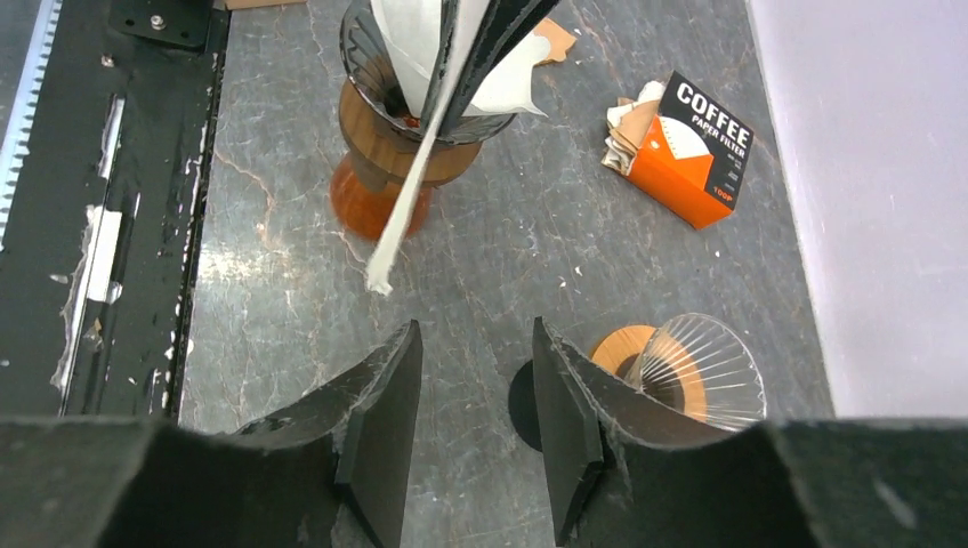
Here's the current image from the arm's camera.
Before I do anything, I need to know how wide the orange filter box at pixel (691, 159) is. Answer: 5.6 inches
